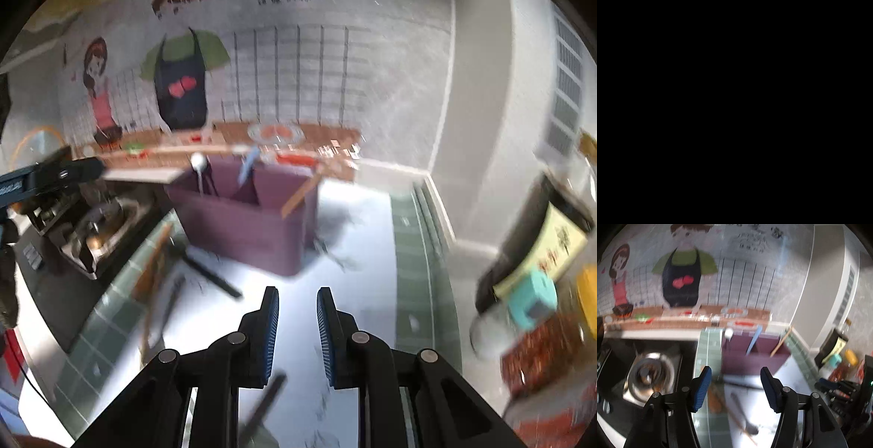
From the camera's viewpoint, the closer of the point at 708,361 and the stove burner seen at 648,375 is the stove burner seen at 648,375.
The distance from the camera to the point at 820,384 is 0.16 meters.
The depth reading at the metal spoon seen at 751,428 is 0.19 meters.
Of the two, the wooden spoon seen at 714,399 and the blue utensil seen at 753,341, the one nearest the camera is the wooden spoon.
